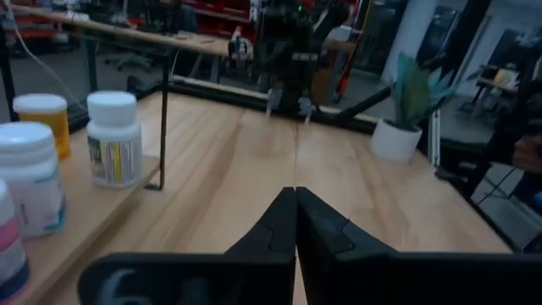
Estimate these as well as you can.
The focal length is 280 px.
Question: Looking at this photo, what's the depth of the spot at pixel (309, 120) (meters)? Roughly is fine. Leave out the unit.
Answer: 0.8

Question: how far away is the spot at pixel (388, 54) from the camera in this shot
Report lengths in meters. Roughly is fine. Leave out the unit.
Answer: 4.2

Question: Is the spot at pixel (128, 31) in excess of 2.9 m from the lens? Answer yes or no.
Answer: No.

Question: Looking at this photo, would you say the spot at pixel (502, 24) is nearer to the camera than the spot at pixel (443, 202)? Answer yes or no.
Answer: No.

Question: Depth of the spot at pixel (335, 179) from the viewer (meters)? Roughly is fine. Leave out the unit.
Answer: 0.5

